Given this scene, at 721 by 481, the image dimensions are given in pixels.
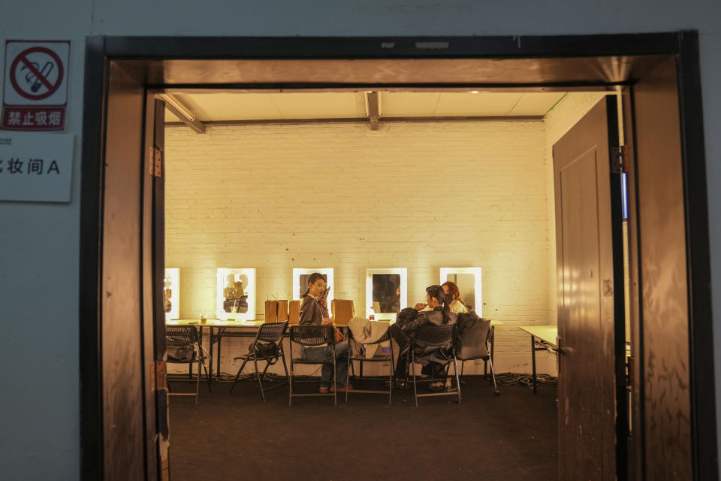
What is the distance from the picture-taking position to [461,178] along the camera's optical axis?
6805mm

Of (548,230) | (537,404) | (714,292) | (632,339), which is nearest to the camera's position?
(714,292)

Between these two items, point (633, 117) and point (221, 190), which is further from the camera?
point (221, 190)

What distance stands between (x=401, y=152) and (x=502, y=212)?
5.53 feet

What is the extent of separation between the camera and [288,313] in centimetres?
642

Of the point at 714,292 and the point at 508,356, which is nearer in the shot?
the point at 714,292

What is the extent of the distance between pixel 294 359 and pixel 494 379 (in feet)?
7.92

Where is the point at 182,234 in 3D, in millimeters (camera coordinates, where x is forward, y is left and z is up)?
(7023, 2651, 95)

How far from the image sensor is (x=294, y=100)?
20.2 ft

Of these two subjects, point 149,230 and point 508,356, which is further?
point 508,356

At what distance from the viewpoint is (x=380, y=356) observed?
18.6 feet

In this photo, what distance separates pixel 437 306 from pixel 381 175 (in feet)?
7.32

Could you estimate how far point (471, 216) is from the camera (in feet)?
22.2

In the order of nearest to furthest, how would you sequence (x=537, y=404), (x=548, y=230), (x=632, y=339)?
(x=632, y=339), (x=537, y=404), (x=548, y=230)

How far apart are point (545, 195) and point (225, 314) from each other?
4.87 meters

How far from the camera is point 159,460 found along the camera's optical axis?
196 centimetres

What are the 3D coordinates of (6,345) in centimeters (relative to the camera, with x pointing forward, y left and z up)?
(162, 122, -36)

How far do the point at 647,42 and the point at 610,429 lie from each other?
1562 mm

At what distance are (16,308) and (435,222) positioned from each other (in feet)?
18.6

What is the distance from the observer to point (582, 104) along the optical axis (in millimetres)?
5625

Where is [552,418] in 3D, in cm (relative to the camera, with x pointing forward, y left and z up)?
(474, -193, -180)

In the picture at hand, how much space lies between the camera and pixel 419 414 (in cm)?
492

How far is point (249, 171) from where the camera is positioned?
6961mm
